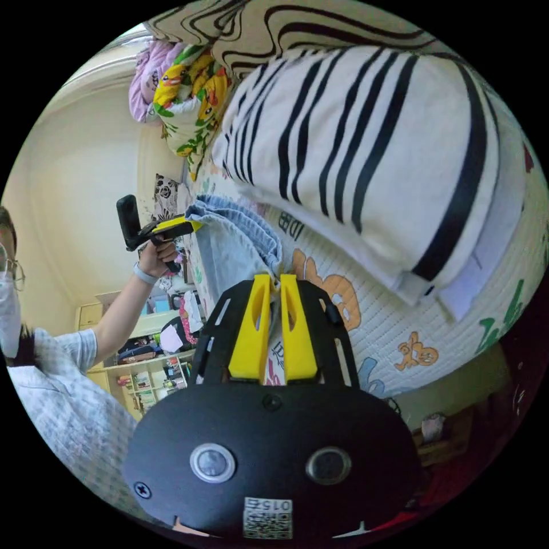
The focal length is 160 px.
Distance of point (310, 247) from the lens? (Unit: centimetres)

Around 23.7 cm.

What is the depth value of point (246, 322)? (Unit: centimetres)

Around 8.0 cm.

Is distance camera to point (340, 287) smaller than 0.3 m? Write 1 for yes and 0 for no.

1

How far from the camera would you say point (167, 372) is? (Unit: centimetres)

Around 216.2 cm.

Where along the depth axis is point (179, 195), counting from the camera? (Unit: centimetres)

Around 132.5 cm.

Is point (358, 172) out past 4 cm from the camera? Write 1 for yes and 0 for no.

1

